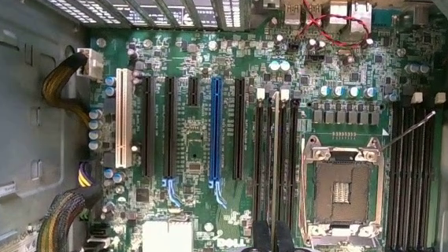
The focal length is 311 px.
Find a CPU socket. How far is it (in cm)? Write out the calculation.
Position in the image: (339, 191)
Opposite edges: (339, 242), (343, 146)
Size in the image = √((343 - 339)² + (242 - 146)²) = 96 px
Physical size ≈ 8.7 cm
Depth = focal length × physical size / size in the image = 311 × 8.7 / 96 = 28.2 cm
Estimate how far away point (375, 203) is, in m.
0.284
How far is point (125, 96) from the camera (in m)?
0.261
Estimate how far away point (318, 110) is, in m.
0.272
